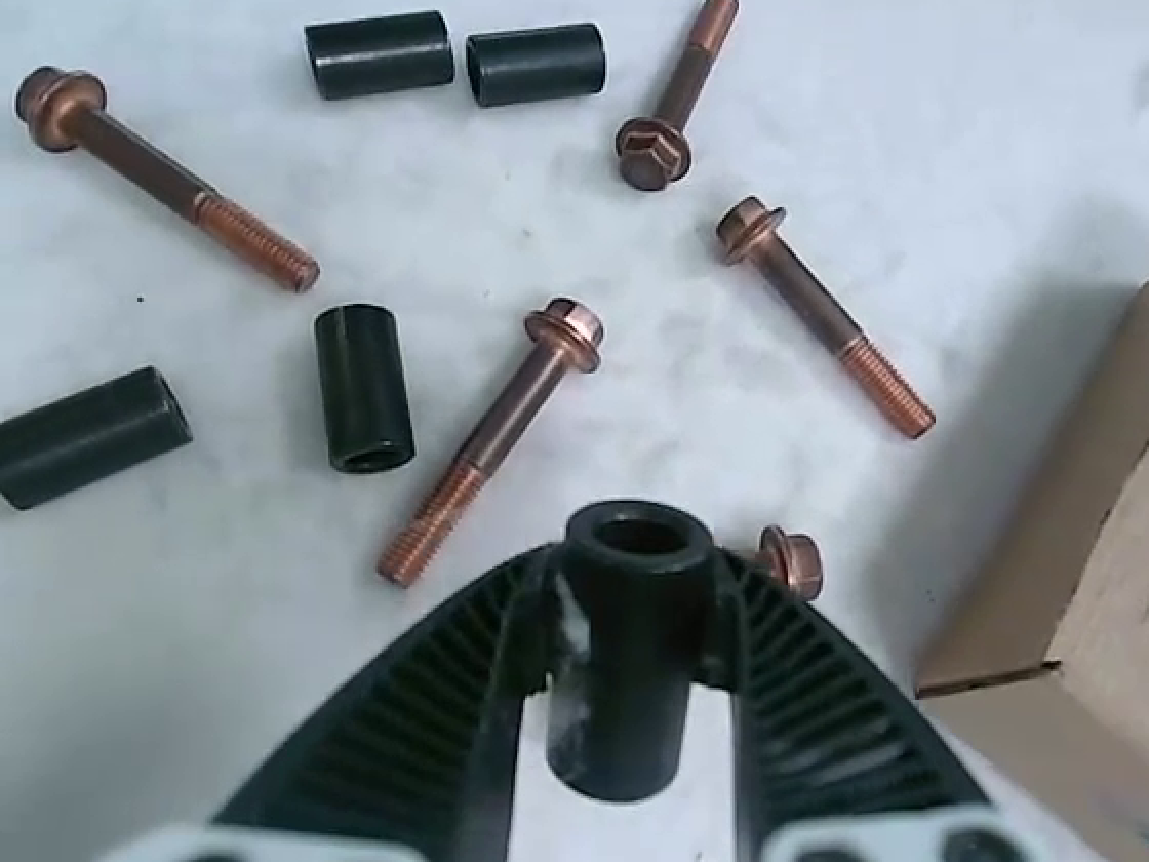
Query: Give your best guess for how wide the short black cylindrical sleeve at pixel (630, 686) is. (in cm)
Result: 1.9 centimetres
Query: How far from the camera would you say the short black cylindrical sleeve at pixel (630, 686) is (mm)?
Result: 119 millimetres
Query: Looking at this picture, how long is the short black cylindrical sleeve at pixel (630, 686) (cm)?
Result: 4.1 centimetres
